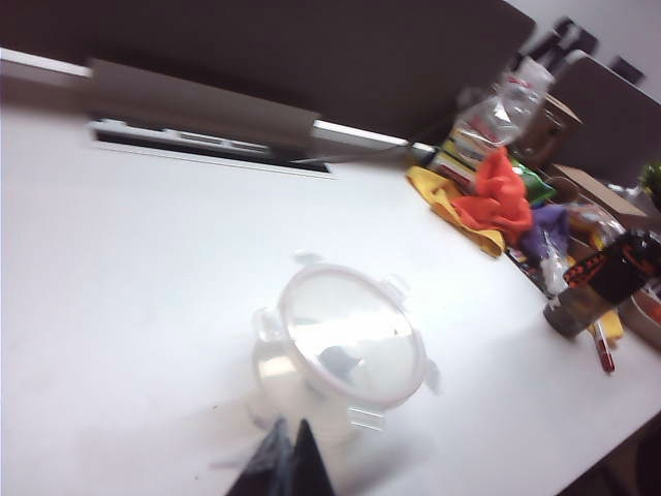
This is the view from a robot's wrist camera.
<question>What is the distance between the camera and the lid at x=351, y=331? Reply in plain English.</question>
<answer>As far as I can tell, the lid at x=351, y=331 is 46.9 centimetres from the camera.</answer>
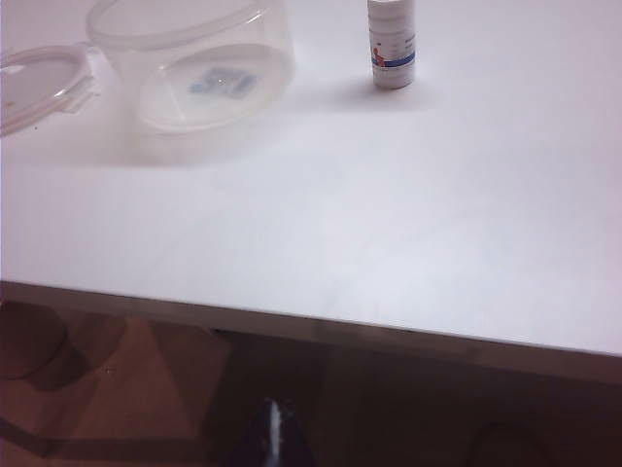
<question>What is the distance between the camera and the box at x=199, y=62? Reply in plain English.</question>
<answer>As far as I can tell, the box at x=199, y=62 is 30.9 centimetres from the camera.</answer>
